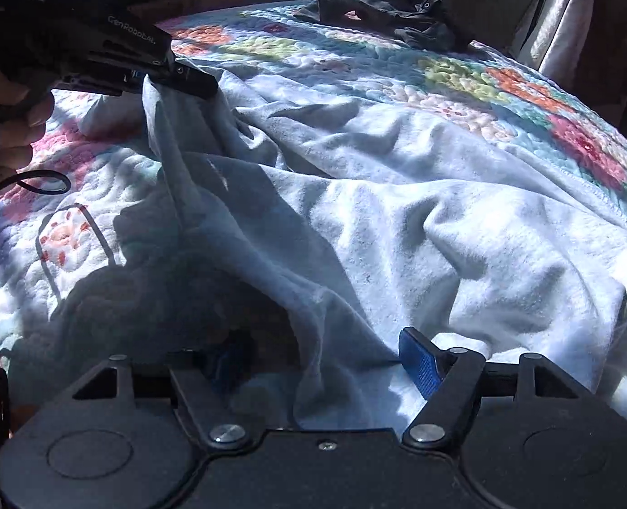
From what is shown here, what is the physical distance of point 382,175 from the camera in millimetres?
205

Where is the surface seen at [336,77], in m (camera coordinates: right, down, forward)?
(0.026, -0.210, 0.361)

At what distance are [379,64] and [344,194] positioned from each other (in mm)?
336

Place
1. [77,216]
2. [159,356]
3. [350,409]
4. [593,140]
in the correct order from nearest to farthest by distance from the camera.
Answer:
[350,409]
[159,356]
[77,216]
[593,140]

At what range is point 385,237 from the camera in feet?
0.507

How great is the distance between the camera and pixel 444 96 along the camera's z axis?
36.6 cm

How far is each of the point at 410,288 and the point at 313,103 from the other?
18.6cm

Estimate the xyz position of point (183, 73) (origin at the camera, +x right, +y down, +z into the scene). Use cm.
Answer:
(-8.2, -11.3, 17.8)

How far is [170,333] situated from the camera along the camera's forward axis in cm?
15.7

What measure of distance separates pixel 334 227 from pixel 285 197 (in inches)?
1.20

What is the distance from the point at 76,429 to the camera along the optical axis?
0.159 feet

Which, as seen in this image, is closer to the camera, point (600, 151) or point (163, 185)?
point (163, 185)

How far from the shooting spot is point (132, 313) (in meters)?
0.160

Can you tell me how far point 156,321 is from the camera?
0.522ft

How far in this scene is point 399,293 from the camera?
0.474ft

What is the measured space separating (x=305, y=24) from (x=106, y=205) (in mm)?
530

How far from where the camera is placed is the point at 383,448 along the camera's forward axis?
0.052 m

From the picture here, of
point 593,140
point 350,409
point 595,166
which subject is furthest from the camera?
point 593,140

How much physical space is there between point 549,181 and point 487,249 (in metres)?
0.117

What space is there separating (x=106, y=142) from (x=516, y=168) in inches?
12.99

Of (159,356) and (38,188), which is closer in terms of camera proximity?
(159,356)

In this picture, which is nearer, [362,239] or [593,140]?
[362,239]

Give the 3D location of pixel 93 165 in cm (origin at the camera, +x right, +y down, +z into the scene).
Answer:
(-18.3, -7.4, 23.1)
